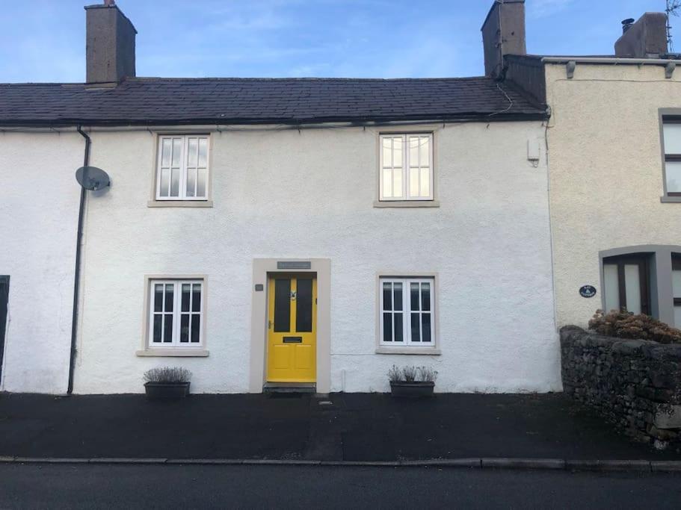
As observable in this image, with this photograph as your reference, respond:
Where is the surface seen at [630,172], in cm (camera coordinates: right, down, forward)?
(549, -157, 1078)

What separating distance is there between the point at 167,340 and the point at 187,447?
3.69m

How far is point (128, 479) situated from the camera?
21.1 ft

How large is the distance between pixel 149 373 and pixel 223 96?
6.29 meters

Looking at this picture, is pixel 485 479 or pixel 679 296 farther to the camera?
pixel 679 296

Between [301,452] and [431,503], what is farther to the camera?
[301,452]

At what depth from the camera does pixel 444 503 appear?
5641 millimetres

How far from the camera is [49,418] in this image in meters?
8.99

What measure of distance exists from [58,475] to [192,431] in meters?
1.99

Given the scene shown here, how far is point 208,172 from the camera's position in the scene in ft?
36.5

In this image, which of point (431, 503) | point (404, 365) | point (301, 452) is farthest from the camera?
point (404, 365)

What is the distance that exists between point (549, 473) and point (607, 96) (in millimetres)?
7539

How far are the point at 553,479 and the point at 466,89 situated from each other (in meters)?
9.12

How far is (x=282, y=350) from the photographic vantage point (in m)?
11.0

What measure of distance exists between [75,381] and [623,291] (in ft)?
34.4

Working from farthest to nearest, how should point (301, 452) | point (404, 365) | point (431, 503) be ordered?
point (404, 365) → point (301, 452) → point (431, 503)

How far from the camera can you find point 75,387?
1064cm

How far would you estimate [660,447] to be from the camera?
7.14 meters

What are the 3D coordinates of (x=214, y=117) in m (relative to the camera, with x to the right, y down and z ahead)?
(-2.47, -2.69, 11.12)

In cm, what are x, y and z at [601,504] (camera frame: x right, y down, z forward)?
(259, 248, 566)

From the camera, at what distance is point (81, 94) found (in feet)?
43.6

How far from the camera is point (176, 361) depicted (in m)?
10.7

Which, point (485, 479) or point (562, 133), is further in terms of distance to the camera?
point (562, 133)
